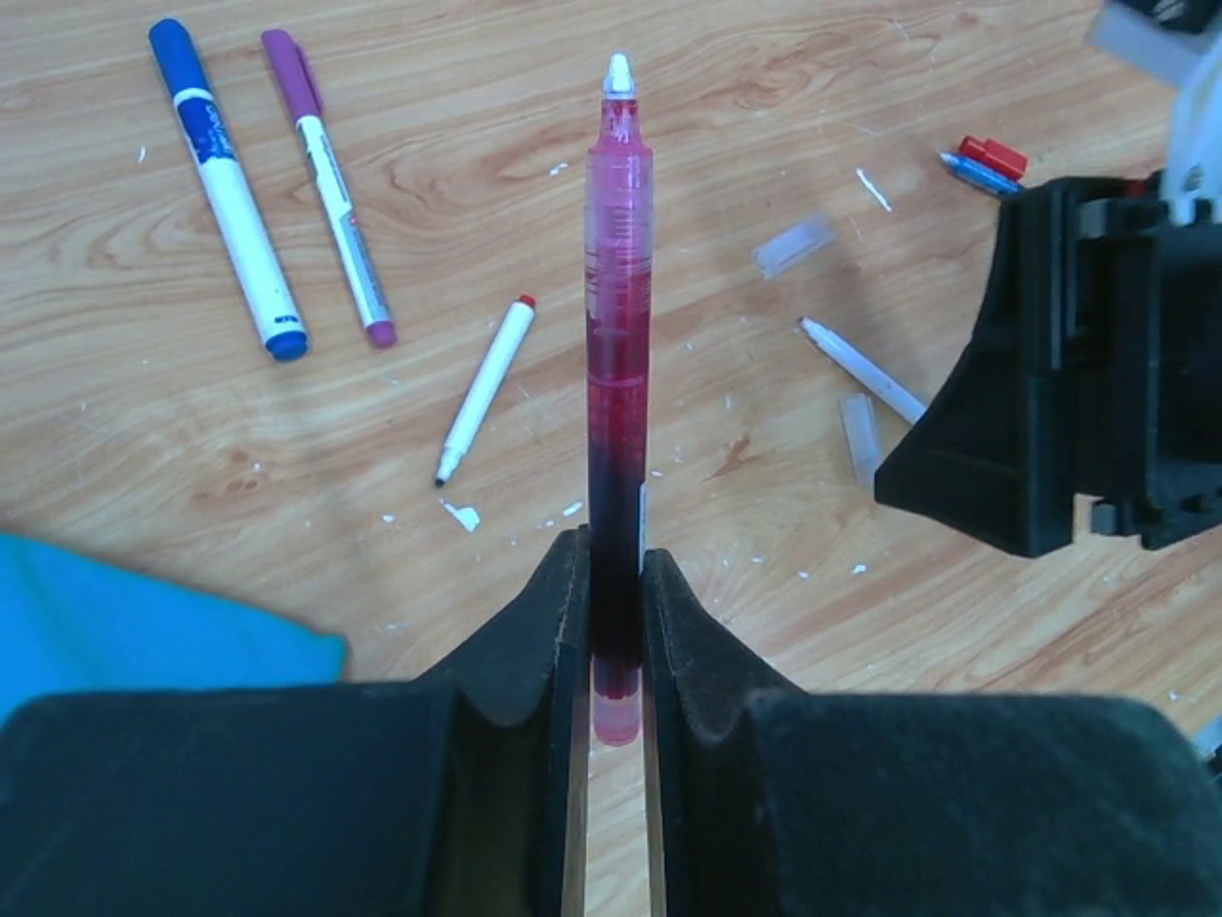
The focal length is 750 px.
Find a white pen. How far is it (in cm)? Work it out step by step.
Position in the image: (520, 316)
Opposite edges: (437, 484), (529, 296)
Span in pixels = √((529 - 437)² + (484 - 296)²) = 209 px
Actual span ≈ 8.6 cm
Distance from the camera = focal length · actual span / span in pixels = 750 · 8.6 / 209 = 30.9 cm
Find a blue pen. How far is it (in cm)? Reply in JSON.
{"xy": [226, 190], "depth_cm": 28.0}
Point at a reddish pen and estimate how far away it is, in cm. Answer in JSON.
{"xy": [617, 163], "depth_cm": 9.8}
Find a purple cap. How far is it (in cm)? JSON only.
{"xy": [291, 65], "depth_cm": 30.1}
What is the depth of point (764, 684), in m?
0.080
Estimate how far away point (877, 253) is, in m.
0.357
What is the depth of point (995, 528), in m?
0.226
